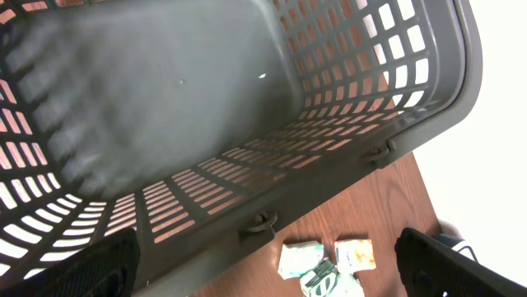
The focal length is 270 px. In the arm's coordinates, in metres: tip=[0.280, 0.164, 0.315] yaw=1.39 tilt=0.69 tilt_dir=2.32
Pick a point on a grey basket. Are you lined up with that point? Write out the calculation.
Grey basket: at (200, 112)
Going straight down, the gripper lands at: (212, 215)
Gap right in the picture ≈ 0.044 m, ignoring height (the point only appears left of the landing spot because of the viewpoint)
Gap up in the picture ≈ 0.110 m
Picture right, in the arm's axes = (cos(yaw), sin(yaw)) = (cos(1.39), sin(1.39)) = (0.180, 0.984)
Picture up, in the arm's axes = (-sin(yaw), cos(yaw)) = (-0.984, 0.180)
Move = gap right · picture right + gap up · picture up = 0.044 · (0.180, 0.984) + 0.110 · (-0.984, 0.180) = (-0.100, 0.063) m
Target = tip + move = (0.280, 0.164) + (-0.100, 0.063) = (0.180, 0.227) m
Distance to move = √((-0.100)² + 0.063²) = 0.118 m
Lined up (within 0.02 m)? 0.118 ≥ 0.02, so no
